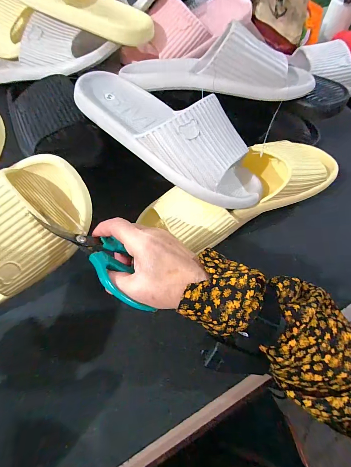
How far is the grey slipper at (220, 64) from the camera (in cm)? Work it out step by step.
Edges: (120, 69), (314, 85)
Physical span parallel to the image plane ≈ 26.7 cm
Apparent span = √((314 - 120)² + (85 - 69)²) = 195 px
Focal length ≈ 250 px
Distance = focal length × physical span / apparent span = 250 × 26.7 / 195 = 34.2 cm
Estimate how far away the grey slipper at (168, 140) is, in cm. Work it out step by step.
Edges: (89, 72), (258, 203)
Physical span parallel to the image plane ≈ 27.4 cm
Apparent span = √((258 - 89)² + (203 - 72)²) = 214 px
Distance = focal length × physical span / apparent span = 250 × 27.4 / 214 = 32.0 cm
